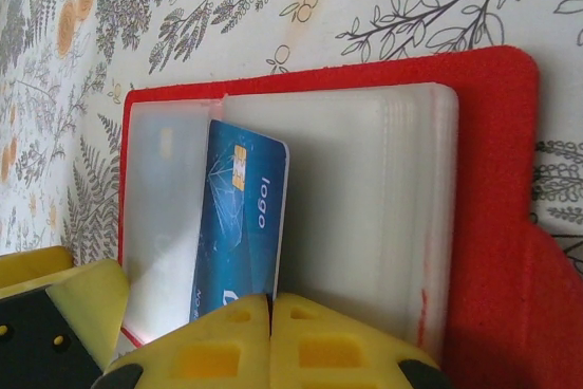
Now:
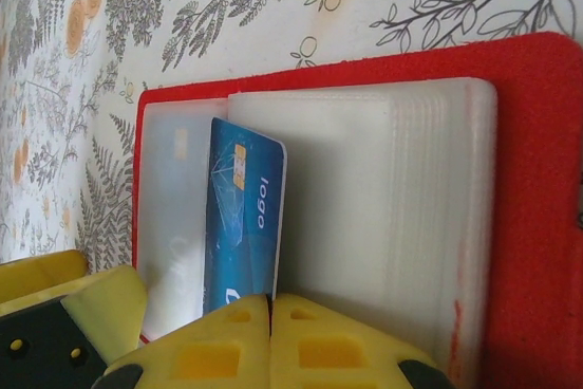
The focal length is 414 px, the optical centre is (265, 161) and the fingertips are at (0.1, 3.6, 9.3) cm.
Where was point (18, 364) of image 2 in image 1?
[3, 347]
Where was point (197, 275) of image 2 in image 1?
[181, 272]
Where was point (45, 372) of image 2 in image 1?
[30, 357]
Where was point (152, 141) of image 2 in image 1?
[138, 140]
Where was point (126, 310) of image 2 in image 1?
[108, 301]
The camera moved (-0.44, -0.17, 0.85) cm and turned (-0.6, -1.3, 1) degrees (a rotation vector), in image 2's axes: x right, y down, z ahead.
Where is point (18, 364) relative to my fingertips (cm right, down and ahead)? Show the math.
Same point in image 1: (3, 347)
Lens distortion: small
Corrected for the turn = (3, 347) rotated by (0.6, 1.3, -1) degrees = (20, 344)
Parallax in y = 344 − 364 = -20 px
Pixels from centre = 344 − 161 = 183 px
Depth = (focal length × move down − pixels from centre × move ahead) / parallax = (414 × (-0.17) − 183 × 0.85) / (-20) = (-70.38 − 155.55) / (-20) = -225.93 / (-20) = 11.3 cm
Right of the camera = (x − centre x) × depth / focal length = (18 − 265) × 11.3 / 414 = -6.7 cm
Down from the camera = (y − centre y) × depth / focal length = (364 − 161) × 11.3 / 414 = 5.5 cm
Offset = (right, down, depth) − fingertips = (-6.7, 5.5, 11.3) − (0.1, 3.6, 9.3) = (-6.8, 1.9, 2.0) cm
Is that point where the fingertips would close? no
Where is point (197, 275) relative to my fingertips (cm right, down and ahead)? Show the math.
Same point in image 1: (181, 272)
Lens distortion: small
Corrected for the turn = (181, 272) rotated by (0.6, 1.3, -1) degrees = (193, 268)
Parallax in y = 268 − 275 = -7 px, too small to triangulate
Estimated depth ≈ 13.9 cm
Right of the camera = (x − centre x) × depth / focal length = (197 − 265) × 13.9 / 414 = -2.3 cm
Down from the camera = (y − centre y) × depth / focal length = (275 − 161) × 13.9 / 414 = 3.8 cm
Offset = (right, down, depth) − fingertips = (-2.3, 3.8, 13.9) − (0.1, 3.6, 9.3) = (-2.4, 0.2, 4.6) cm
Is that point where the fingertips would close? no
